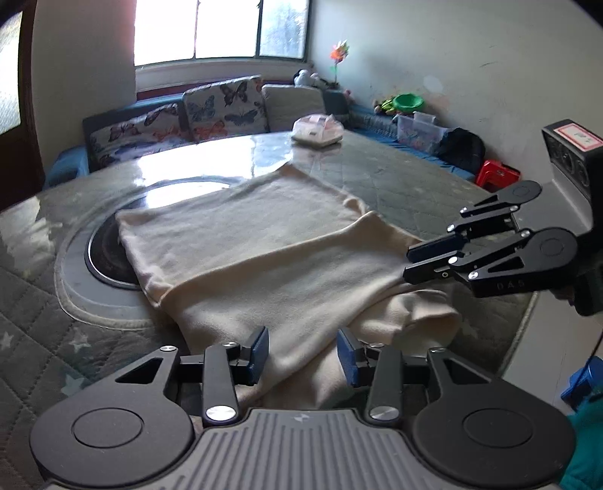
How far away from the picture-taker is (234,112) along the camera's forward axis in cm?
171.4

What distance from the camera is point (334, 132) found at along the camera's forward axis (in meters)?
0.62

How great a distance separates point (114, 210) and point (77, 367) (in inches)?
10.42

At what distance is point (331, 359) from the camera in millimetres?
168

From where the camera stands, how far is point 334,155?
0.56 meters

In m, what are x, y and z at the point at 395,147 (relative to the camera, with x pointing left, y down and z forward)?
(-0.708, -0.901, 1.932)

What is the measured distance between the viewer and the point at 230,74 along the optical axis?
223.3 centimetres

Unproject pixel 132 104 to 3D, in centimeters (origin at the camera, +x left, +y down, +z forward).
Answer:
(114.8, -107.6, 139.9)

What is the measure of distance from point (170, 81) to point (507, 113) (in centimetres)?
280.6

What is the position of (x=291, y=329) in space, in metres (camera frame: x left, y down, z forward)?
(0.008, 0.043, 0.186)

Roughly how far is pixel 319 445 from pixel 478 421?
0.04 meters

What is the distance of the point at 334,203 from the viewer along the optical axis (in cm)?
35.8

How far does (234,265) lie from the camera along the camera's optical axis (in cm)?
21.4

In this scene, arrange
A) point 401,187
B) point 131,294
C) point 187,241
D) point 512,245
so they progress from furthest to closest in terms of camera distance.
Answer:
point 401,187, point 187,241, point 131,294, point 512,245

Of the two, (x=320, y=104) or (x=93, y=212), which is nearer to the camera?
(x=93, y=212)

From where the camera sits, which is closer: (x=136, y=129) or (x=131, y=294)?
(x=131, y=294)

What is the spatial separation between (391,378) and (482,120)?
2392mm

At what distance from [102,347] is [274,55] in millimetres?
3368

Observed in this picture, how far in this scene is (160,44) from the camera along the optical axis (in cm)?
172.0

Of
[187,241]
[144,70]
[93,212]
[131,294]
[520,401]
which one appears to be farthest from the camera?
[144,70]

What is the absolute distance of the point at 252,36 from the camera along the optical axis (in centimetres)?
221.2

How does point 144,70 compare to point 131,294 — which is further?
point 144,70

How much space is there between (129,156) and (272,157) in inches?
49.39
